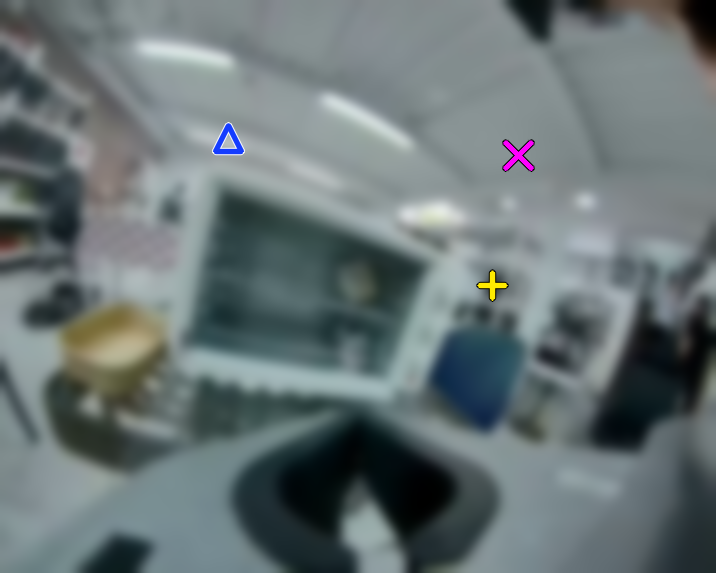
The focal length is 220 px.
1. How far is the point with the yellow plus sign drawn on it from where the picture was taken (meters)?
2.8 metres
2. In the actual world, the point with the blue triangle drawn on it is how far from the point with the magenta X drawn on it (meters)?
5.0 metres
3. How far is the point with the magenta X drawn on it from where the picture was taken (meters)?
2.2 metres
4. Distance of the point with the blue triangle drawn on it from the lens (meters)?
3.6 metres
